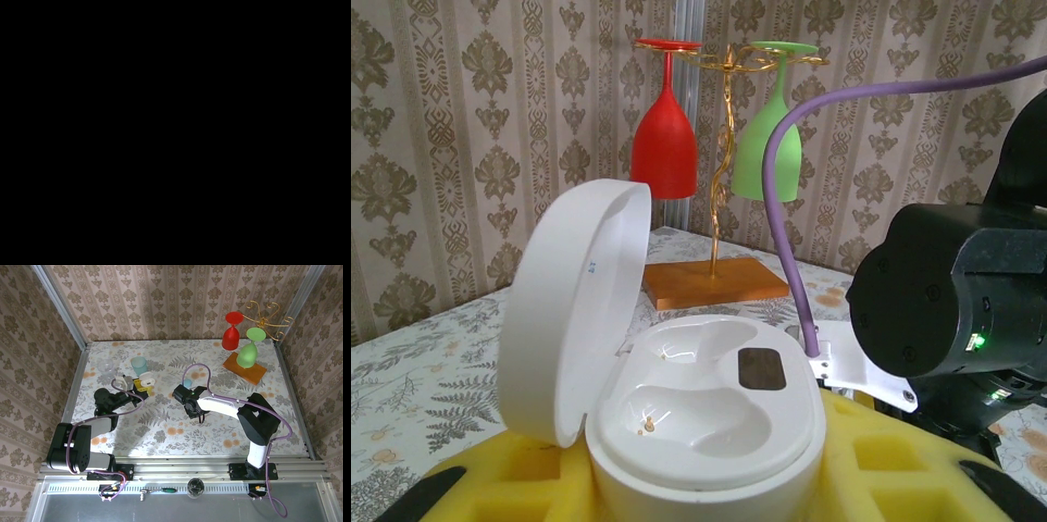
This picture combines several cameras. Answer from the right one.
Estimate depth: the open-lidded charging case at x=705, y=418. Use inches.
2.7 inches
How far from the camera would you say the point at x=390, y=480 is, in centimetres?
31.0 centimetres
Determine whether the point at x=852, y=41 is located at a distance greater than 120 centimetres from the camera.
no
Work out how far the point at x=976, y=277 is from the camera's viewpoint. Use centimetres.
15.7 centimetres
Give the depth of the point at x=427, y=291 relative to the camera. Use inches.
20.6 inches
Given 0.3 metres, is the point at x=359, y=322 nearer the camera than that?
no
